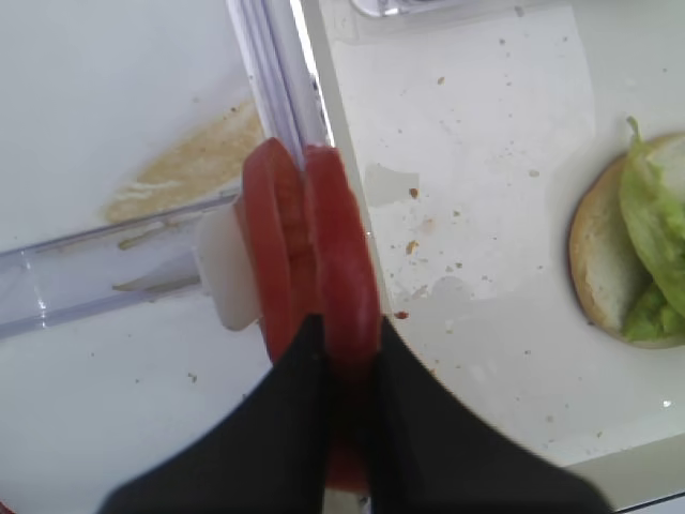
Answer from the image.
Q: Where along the depth axis is the spot at pixel (560, 163), counting from the camera? Reply in plain English.
A: Approximately 22.0 cm.
Q: Would you say the spot at pixel (126, 70) lies more than 40 cm from where the camera is?
A: nope
Q: please estimate depth for the spot at pixel (617, 72)
Reply in plain English.
A: Roughly 21.2 cm from the viewpoint.
